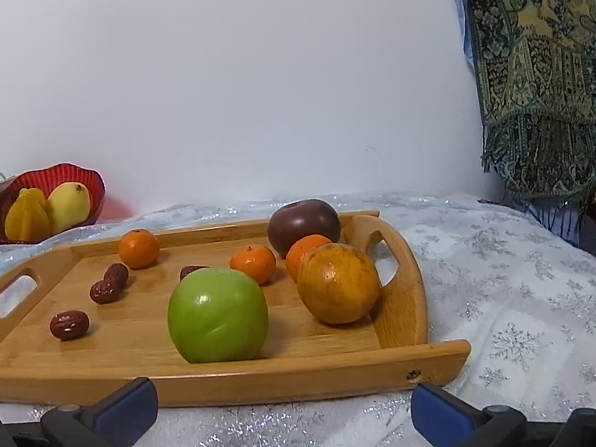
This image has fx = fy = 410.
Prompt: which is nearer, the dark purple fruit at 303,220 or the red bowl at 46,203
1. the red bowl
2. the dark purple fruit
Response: 2

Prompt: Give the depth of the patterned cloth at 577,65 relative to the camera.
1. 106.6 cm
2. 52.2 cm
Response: 2

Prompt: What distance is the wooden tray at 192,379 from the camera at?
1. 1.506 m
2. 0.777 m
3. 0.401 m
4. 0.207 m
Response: 4

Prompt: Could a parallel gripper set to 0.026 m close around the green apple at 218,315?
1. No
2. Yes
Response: 1

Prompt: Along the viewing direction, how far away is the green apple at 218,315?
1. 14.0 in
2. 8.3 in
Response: 2

